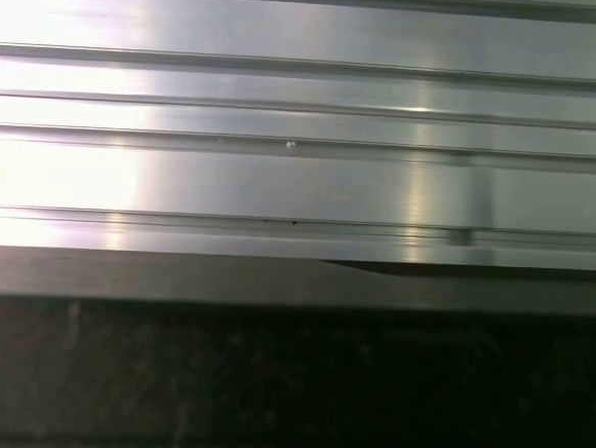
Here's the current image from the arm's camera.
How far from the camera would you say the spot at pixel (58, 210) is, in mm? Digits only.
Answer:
198
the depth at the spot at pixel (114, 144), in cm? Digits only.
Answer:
20.0
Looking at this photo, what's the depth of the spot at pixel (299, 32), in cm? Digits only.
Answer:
20.6
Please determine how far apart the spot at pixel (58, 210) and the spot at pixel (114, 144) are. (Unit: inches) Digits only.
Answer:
1.7
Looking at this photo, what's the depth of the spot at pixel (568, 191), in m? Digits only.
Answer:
0.219
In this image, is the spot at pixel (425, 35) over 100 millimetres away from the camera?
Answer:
yes
